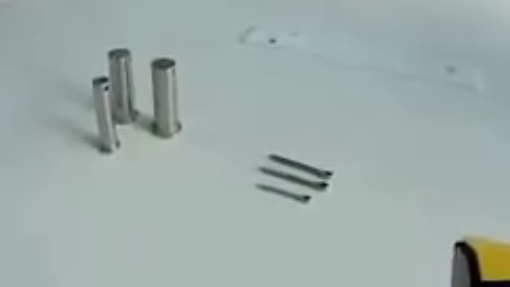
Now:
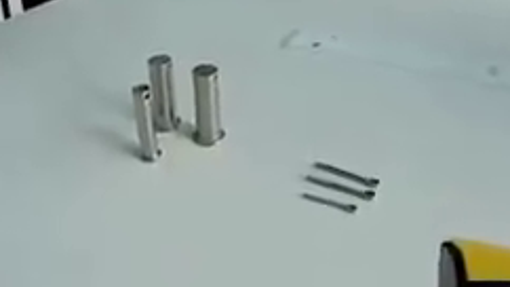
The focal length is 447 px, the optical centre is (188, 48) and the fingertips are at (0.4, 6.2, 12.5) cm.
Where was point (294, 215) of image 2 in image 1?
[251, 208]
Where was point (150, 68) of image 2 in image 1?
[110, 61]
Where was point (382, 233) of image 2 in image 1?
[338, 226]
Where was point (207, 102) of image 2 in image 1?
[165, 95]
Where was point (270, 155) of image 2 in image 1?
[227, 147]
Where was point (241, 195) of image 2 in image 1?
[198, 185]
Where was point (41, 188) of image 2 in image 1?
[3, 179]
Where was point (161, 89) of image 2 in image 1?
[120, 82]
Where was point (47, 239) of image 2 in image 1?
[10, 229]
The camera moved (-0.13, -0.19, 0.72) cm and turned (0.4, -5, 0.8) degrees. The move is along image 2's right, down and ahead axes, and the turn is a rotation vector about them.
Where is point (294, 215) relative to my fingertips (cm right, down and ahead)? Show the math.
Same point in image 1: (251, 208)
Lens distortion: too large to triangulate
Depth: about 28.0 cm
Right of the camera: about 7.1 cm
Down from the camera: about 11.2 cm
From the fingertips = (right, down, depth) - fingertips = (7.1, 11.2, 28.0) - (0.4, 6.2, 12.5) = (6.7, 5.0, 15.5) cm
Is that point where the fingertips would close? no
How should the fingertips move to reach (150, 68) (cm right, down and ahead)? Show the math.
Same point in image 1: (110, 61)
Lens distortion: small
Corrected for the turn = (110, 61) rotated by (-0.4, 5, -0.8) degrees = (150, 65)
Parallax in y = 65 - 68 = -3 px, too small to triangulate
Depth: about 36.8 cm
Right of the camera = (x - centre x) * depth / focal length = (150 - 188) * 36.8 / 447 = -3.1 cm
Down from the camera = (y - centre y) * depth / focal length = (68 - 48) * 36.8 / 447 = 1.6 cm
From the fingertips = (right, down, depth) - fingertips = (-3.1, 1.6, 36.8) - (0.4, 6.2, 12.5) = (-3.5, -4.6, 24.3) cm
Is that point where the fingertips would close? no
